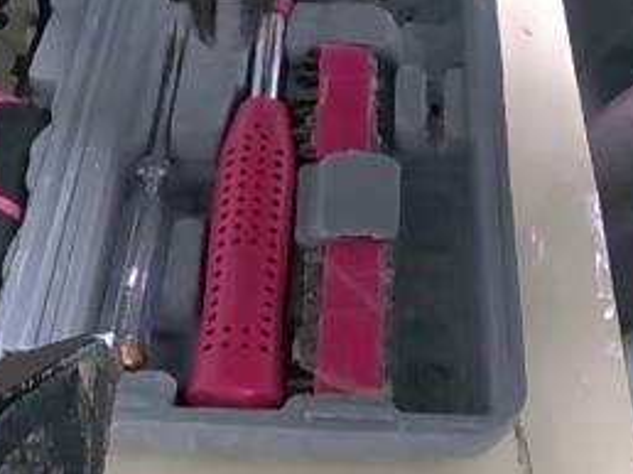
1 cm wide hole, the perforated red grip @ (x=239, y=364) pass or not
Return JSON.
Answer:
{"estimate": false}
